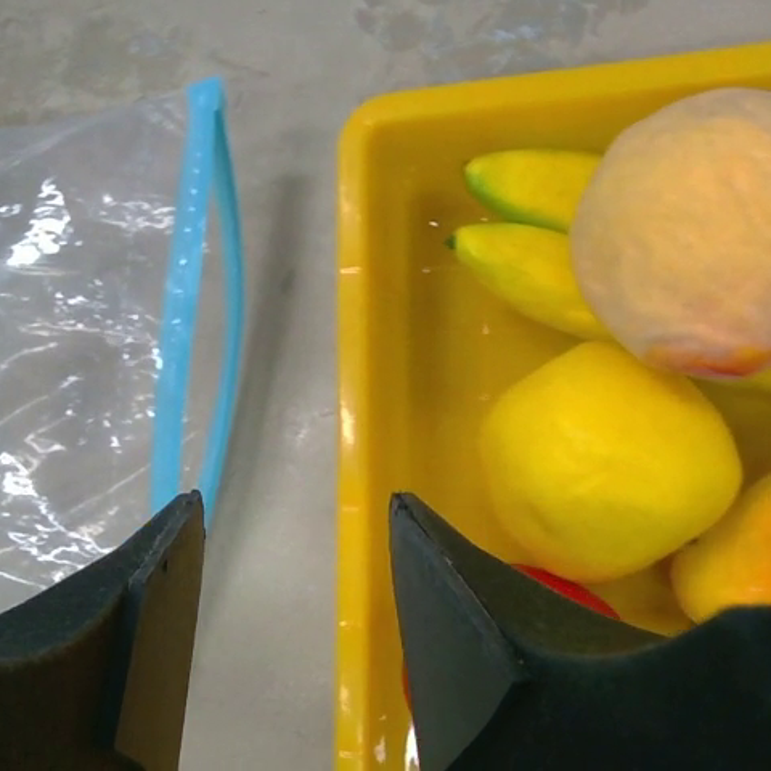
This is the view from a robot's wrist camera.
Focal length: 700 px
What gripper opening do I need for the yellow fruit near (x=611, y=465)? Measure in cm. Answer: about 7.1 cm
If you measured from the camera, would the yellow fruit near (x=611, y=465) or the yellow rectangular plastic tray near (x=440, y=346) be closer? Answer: the yellow fruit
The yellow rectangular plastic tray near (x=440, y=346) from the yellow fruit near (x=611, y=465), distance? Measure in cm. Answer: about 10.6 cm
